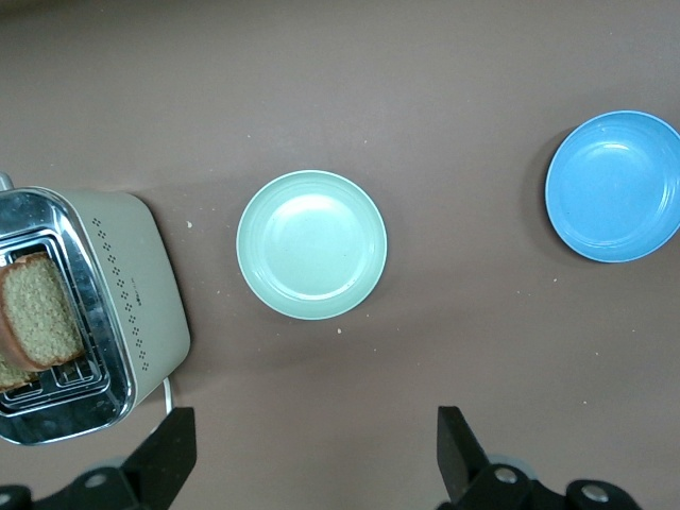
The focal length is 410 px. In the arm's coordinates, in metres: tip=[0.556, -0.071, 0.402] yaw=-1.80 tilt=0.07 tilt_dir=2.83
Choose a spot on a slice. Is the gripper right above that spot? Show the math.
Slice: pixel (38, 329)
Spot straight below the gripper: (337, 259)
Error right in the image ≈ -0.273 m
Error up in the image ≈ -0.031 m
Image right, in the arm's axes = (cos(yaw), sin(yaw)) = (cos(-1.80), sin(-1.80)) = (-0.227, -0.974)
Image up, in the arm's axes = (-sin(yaw), cos(yaw)) = (0.974, -0.227)
Move = error right · image right + error up · image up = -0.273 · (-0.227, -0.974) + (-0.031) · (0.974, -0.227) = (0.032, 0.273) m
New position = tip + move = (0.556, -0.071) + (0.032, 0.273) = (0.588, 0.202) m
Distance to move = √(0.032² + 0.273²) = 0.275 m
Lined up (within 0.02 m)? 0.275 ≥ 0.02, so no
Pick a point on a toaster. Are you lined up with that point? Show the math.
Toaster: pixel (100, 236)
Spot straight below the gripper: (337, 259)
Error right in the image ≈ -0.238 m
Error up in the image ≈ 0.050 m
Image right, in the arm's axes = (cos(yaw), sin(yaw)) = (cos(-1.80), sin(-1.80)) = (-0.227, -0.974)
Image up, in the arm's axes = (-sin(yaw), cos(yaw)) = (0.974, -0.227)
Move = error right · image right + error up · image up = -0.238 · (-0.227, -0.974) + 0.050 · (0.974, -0.227) = (0.103, 0.220) m
New position = tip + move = (0.556, -0.071) + (0.103, 0.220) = (0.659, 0.149) m
Distance to move = √(0.103² + 0.220²) = 0.243 m
Lined up (within 0.02 m)? 0.243 ≥ 0.02, so no
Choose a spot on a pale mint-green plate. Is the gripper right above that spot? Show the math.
Pale mint-green plate: pixel (312, 236)
Spot straight below the gripper: (337, 259)
Error right in the image ≈ -0.033 m
Error up in the image ≈ 0.031 m
Image right, in the arm's axes = (cos(yaw), sin(yaw)) = (cos(-1.80), sin(-1.80)) = (-0.227, -0.974)
Image up, in the arm's axes = (-sin(yaw), cos(yaw)) = (0.974, -0.227)
Move = error right · image right + error up · image up = -0.033 · (-0.227, -0.974) + 0.031 · (0.974, -0.227) = (0.038, 0.025) m
New position = tip + move = (0.556, -0.071) + (0.038, 0.025) = (0.594, -0.046) m
Distance to move = √(0.038² + 0.025²) = 0.045 m
Lined up (within 0.02 m)? 0.045 ≥ 0.02, so no
